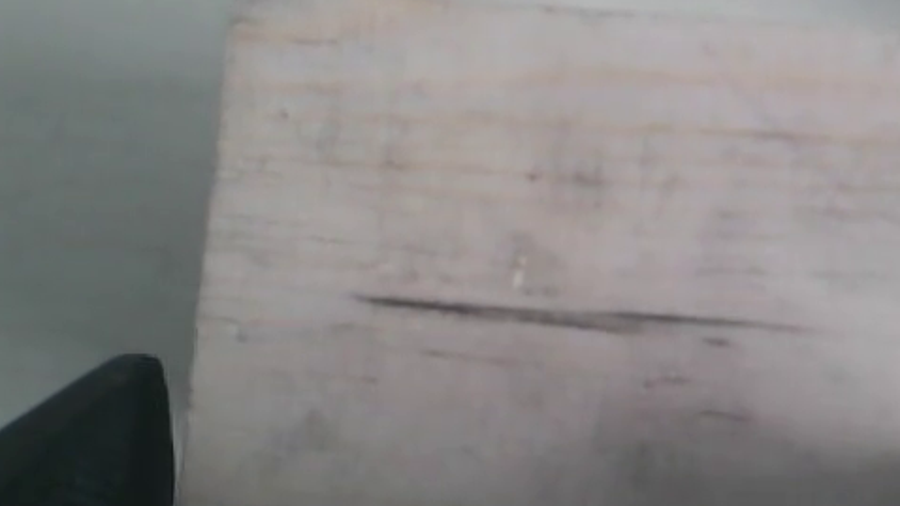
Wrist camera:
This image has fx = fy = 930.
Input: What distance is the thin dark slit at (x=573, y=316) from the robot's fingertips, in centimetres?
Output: 2.9 cm
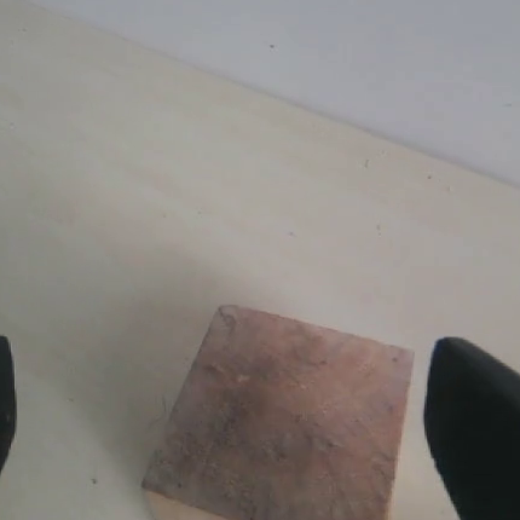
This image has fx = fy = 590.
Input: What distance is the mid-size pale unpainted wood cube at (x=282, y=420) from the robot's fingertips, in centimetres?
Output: 4.7 cm
